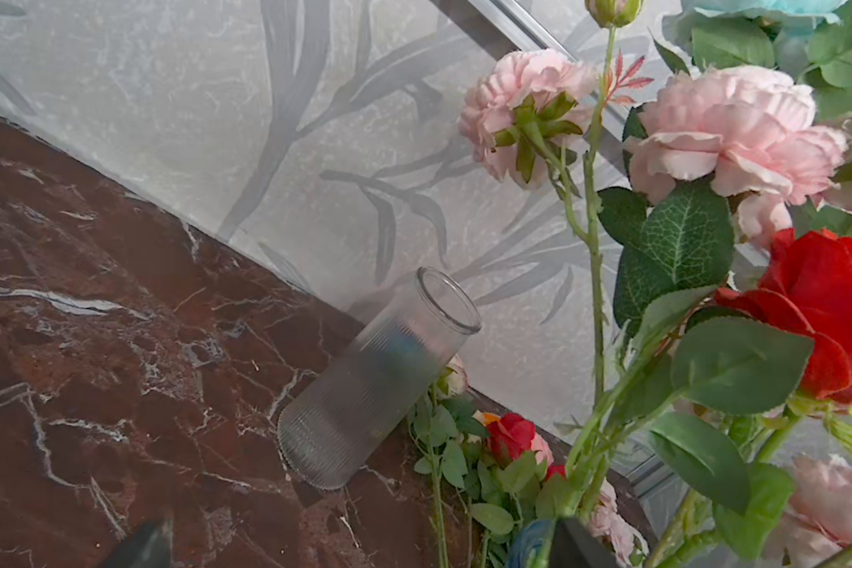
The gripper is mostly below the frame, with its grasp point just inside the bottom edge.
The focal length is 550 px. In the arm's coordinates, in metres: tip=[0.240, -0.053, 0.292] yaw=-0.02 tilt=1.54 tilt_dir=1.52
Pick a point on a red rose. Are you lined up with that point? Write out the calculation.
Red rose: at (840, 290)
Where the gripper would land if lowered straight down: below the picture
Error right in the picture ≈ 0.135 m
Error up in the picture ≈ 0.091 m
Picture right, in the arm's axes = (cos(yaw), sin(yaw)) = (cos(-0.02), sin(-0.02)) = (1.000, -0.020)
Picture up, in the arm's axes = (-sin(yaw), cos(yaw)) = (0.020, 1.000)
Move = error right * picture right + error up * picture up = 0.135 * (1.000, -0.020) + 0.091 * (0.020, 1.000) = (0.137, 0.088) m
Goal = tip + move = (0.240, -0.053) + (0.137, 0.088) = (0.377, 0.035) m
Length of the move = sqrt(0.137^2 + 0.088^2) = 0.163 m
Lined up (within 0.02 m)? 0.163 >= 0.02, so no
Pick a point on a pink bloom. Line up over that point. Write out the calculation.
Pink bloom: at (731, 121)
Where the gripper would land if lowered straight down: below the picture
Error right in the picture ≈ 0.109 m
Error up in the picture ≈ 0.154 m
Picture right, in the arm's axes = (cos(yaw), sin(yaw)) = (cos(-0.02), sin(-0.02)) = (1.000, -0.020)
Picture up, in the arm's axes = (-sin(yaw), cos(yaw)) = (0.020, 1.000)
Move = error right * picture right + error up * picture up = 0.109 * (1.000, -0.020) + 0.154 * (0.020, 1.000) = (0.112, 0.152) m
Goal = tip + move = (0.240, -0.053) + (0.112, 0.152) = (0.352, 0.099) m
Length of the move = sqrt(0.112^2 + 0.152^2) = 0.189 m
Lined up before the move (within 0.02 m)? 0.189 >= 0.02, so no
